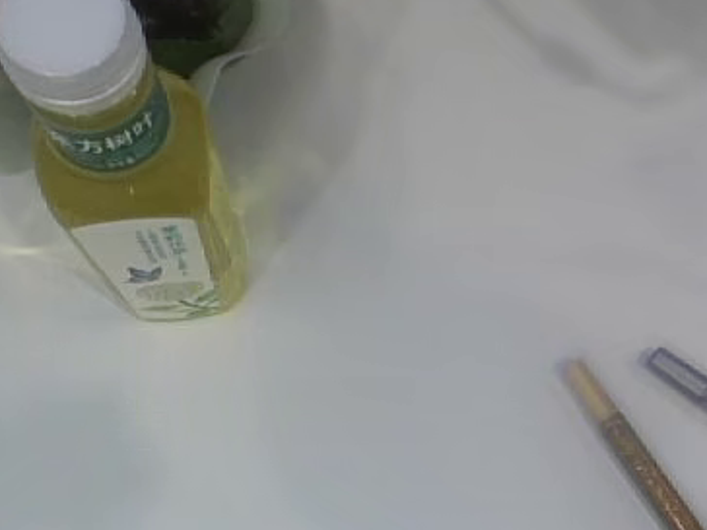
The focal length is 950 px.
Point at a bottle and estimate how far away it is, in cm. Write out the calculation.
Location: (129, 167)
Edge pixels: (35, 165), (205, 111)
Size in pixels = sqrt((205 - 35)^2 + (165 - 111)^2) = 178 px
Real size: about 6.1 cm
Distance = focal length * real size / size in pixels = 950 * 6.1 / 178 = 32.6 cm
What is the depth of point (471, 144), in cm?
49.2
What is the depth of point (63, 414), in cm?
44.8
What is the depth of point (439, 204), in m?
0.484
